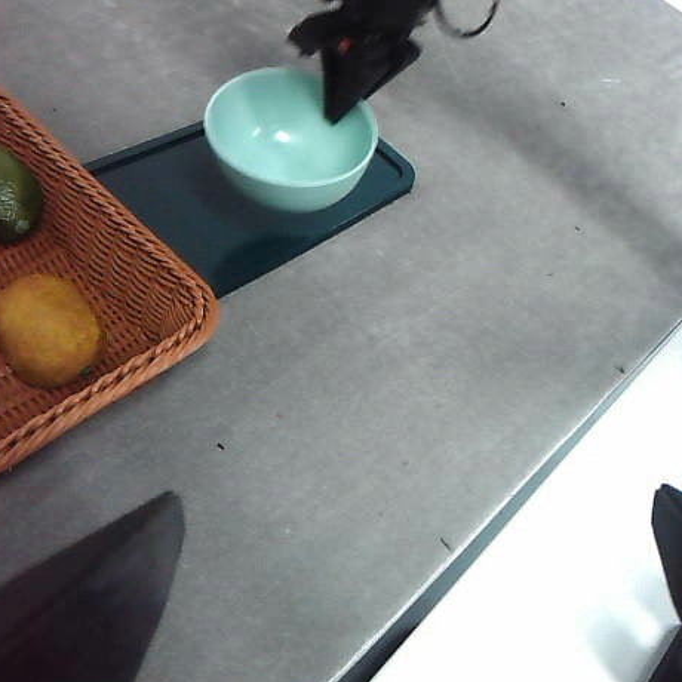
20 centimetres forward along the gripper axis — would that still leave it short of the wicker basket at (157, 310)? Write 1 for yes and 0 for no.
1
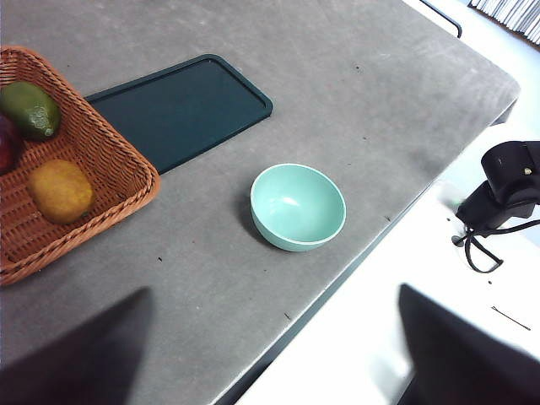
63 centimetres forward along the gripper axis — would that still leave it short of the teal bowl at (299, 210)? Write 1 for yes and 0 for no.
0
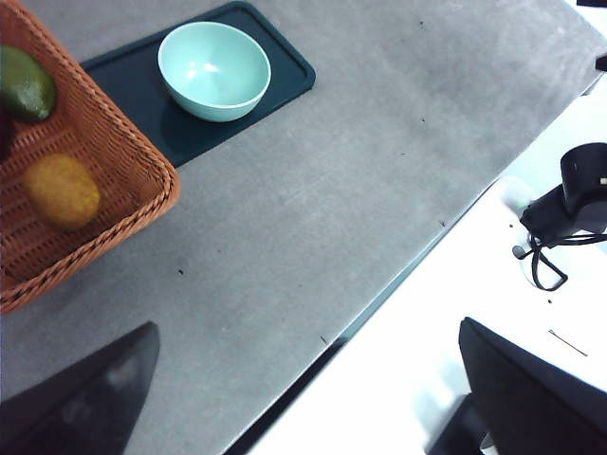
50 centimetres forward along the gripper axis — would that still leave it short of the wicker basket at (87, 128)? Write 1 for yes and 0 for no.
0
